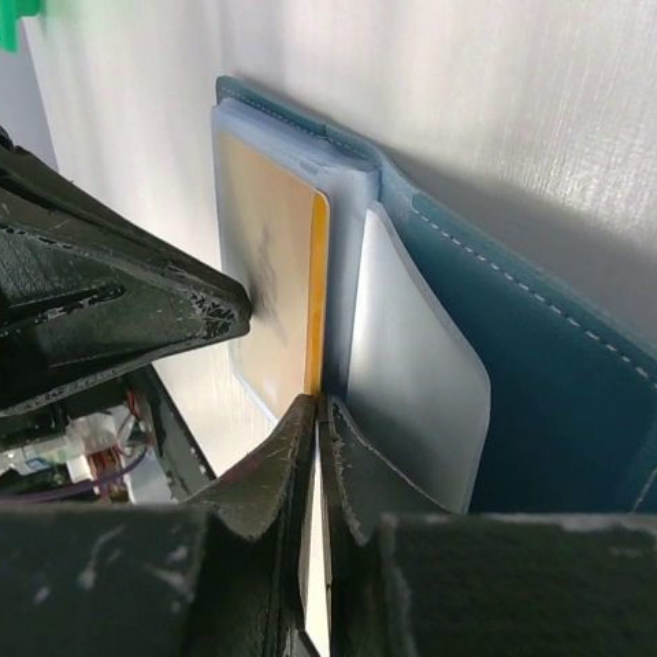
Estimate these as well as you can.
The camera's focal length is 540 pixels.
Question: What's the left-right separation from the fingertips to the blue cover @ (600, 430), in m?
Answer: 0.046 metres to the right

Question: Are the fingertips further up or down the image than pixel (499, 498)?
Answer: up

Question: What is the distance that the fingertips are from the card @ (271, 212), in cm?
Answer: roughly 5.4 centimetres

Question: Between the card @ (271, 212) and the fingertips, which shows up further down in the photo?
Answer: the fingertips

